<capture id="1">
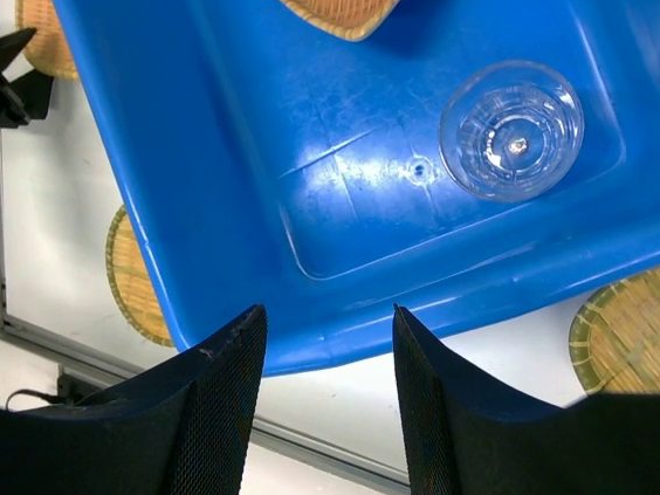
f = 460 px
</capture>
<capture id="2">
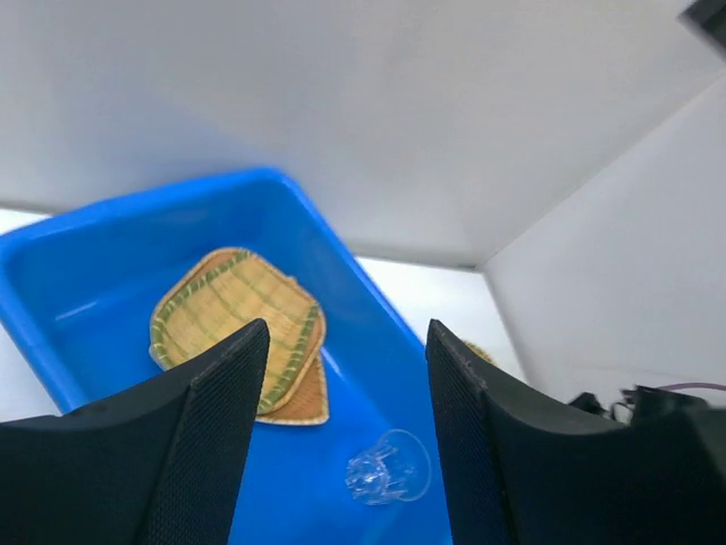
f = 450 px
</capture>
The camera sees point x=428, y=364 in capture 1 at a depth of 0.094 metres.
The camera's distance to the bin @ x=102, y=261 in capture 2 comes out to 0.496 metres.
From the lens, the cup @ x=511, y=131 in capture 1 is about 0.348 metres away.
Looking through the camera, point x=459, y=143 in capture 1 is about 0.321 metres away.
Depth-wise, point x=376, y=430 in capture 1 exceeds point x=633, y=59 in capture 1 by 0.143 metres.
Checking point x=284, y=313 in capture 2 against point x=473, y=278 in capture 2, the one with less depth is point x=284, y=313 in capture 2.
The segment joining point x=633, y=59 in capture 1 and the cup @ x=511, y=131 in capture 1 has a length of 0.088 metres.
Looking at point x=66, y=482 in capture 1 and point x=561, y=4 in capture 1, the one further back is point x=561, y=4 in capture 1.
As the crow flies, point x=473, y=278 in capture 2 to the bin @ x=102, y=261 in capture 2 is 0.719 metres.
